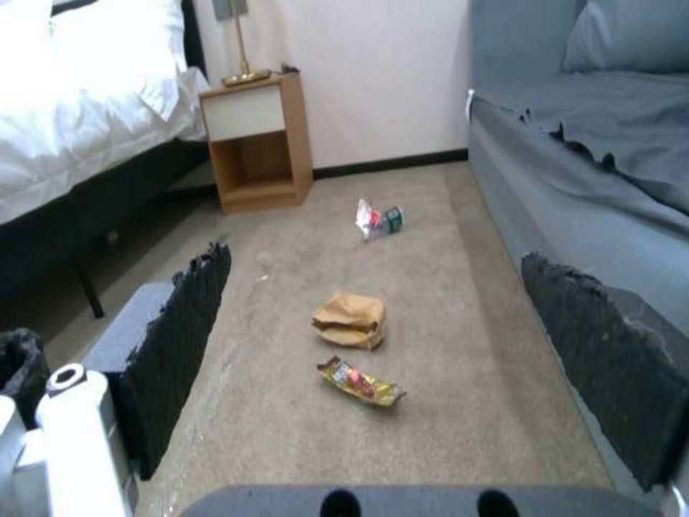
(1) If I'm looking through this camera, how far away is point x=351, y=184? No need to be exact.
Solution: Around 182cm.
(2) Where along the depth axis is point x=288, y=215, counting from the camera? No need to be exact.
Solution: Approximately 159cm.
(3) What's the distance between point x=280, y=432 and point x=425, y=267? No need to be exact.
Solution: Close to 60cm.
(4) For this photo, is point x=425, y=267 or point x=290, y=34 closer to the camera?
Solution: Point x=425, y=267 is nearer.
(5) distance camera point x=364, y=476
No need to be exact.
Solution: Somewhere near 60cm.
(6) Tell me: point x=280, y=432 or point x=300, y=115, which is nearer the camera?
Solution: The nearer one is point x=280, y=432.
(7) How far does point x=300, y=115 sit from point x=364, y=476? No need to be exact.
Solution: Just about 146cm.
(8) If you stretched a string from point x=288, y=215 straight to point x=290, y=34, how long would it be? No need to be exact.
Solution: Around 73cm, point to point.
